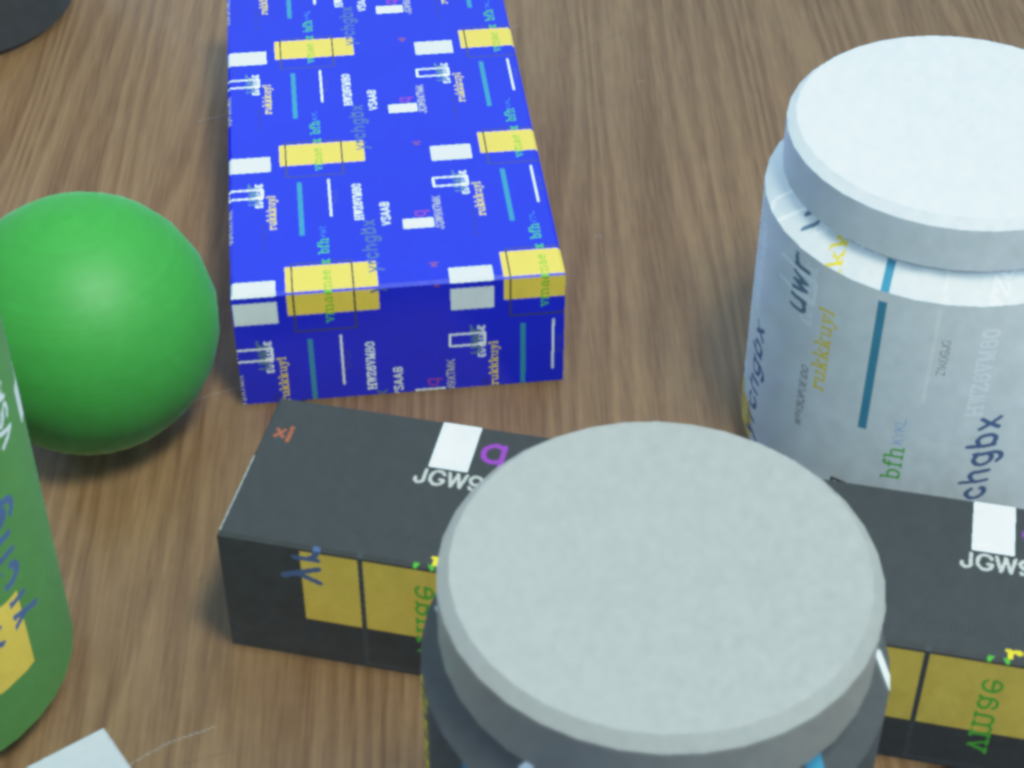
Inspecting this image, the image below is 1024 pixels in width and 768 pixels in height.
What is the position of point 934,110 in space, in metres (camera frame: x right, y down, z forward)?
(0.098, -0.063, 0.436)

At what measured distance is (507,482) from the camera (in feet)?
1.005

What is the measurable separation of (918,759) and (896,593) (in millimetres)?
40

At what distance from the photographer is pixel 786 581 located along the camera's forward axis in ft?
0.952

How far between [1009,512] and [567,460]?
0.152m

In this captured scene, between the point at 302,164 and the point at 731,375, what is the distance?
132 mm

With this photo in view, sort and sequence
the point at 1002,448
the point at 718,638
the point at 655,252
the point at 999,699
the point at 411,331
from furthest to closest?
the point at 655,252
the point at 411,331
the point at 1002,448
the point at 999,699
the point at 718,638

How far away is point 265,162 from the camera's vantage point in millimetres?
524

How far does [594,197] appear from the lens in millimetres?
576

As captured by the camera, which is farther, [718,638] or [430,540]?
[430,540]

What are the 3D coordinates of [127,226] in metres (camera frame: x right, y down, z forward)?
(-0.094, -0.038, 0.459)

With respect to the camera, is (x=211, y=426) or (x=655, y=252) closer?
(x=211, y=426)

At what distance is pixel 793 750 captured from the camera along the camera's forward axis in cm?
27.6

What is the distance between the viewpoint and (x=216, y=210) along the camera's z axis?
57.1 cm

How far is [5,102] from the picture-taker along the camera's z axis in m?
0.616

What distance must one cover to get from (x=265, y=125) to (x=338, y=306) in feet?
0.261

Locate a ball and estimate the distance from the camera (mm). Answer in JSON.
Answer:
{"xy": [103, 320], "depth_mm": 447}

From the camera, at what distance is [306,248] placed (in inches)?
19.48
